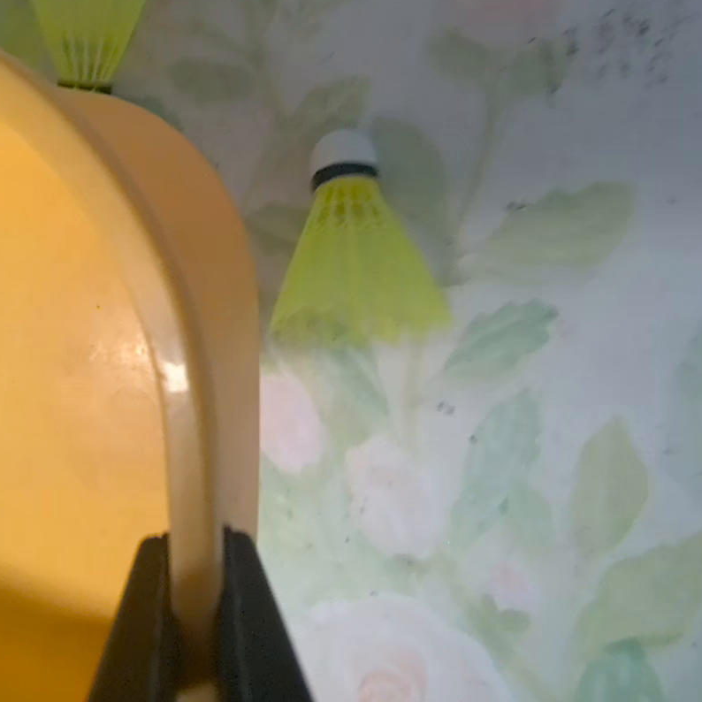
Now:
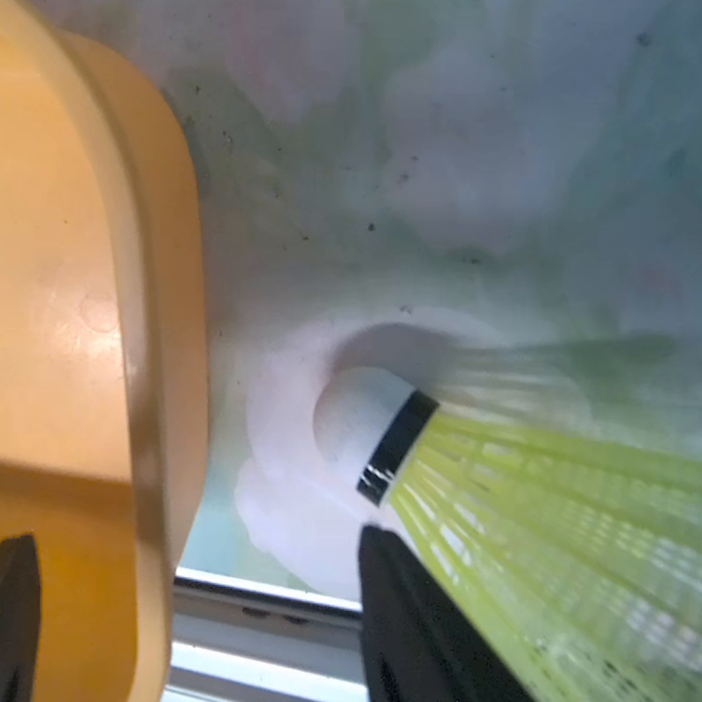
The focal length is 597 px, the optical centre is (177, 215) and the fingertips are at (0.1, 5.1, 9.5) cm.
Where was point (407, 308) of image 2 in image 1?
[375, 593]
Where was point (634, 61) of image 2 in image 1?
[470, 450]
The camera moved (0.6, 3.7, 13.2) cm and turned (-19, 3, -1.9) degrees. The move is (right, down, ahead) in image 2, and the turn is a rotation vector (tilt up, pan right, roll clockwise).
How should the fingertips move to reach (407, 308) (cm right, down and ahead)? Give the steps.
In image 1: (375, 593)
Lens distortion: small
Without the rotation = (375, 593) rotated by (19, -3, 1.9) degrees = (309, 358)
Shift in x = 309 - 407 = -98 px
Pixels from centre = 309 - 177 = 132 px
Depth = (focal length * move right - pixels from centre * move ahead) / shift = (597 * 0.6 - 132 * 13.2) / (-98) = (358.2 - 1742.4) / (-98) = -1384.2 / (-98) = 14.1 cm
Right of the camera: about 5.4 cm
Down from the camera: about 2.0 cm
From the fingertips = (right, down, depth) - fingertips = (5.4, 2.0, 14.1) - (0.1, 5.1, 9.5) = (5.3, -3.1, 4.6) cm
If I closed now, would that point be between the fingertips? no
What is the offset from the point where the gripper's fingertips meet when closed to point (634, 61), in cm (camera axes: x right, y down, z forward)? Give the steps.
In image 1: (470, 450)
Lens distortion: small
Without the rotation = (470, 450) rotated by (19, -3, 1.9) degrees = (409, 246)
Shift in x = 409 - 634 = -225 px
Pixels from centre = 409 - 177 = 232 px
Depth = (focal length * move right - pixels from centre * move ahead) / shift = (597 * 0.6 - 232 * 13.2) / (-225) = (358.2 - 3062.4) / (-225) = -2704.2 / (-225) = 12.0 cm
Right of the camera: about 9.2 cm
Down from the camera: about -2.9 cm
From the fingertips = (right, down, depth) - fingertips = (9.2, -2.9, 12.0) - (0.1, 5.1, 9.5) = (9.1, -8.0, 2.5) cm
If I closed now, would that point be between the fingertips? no
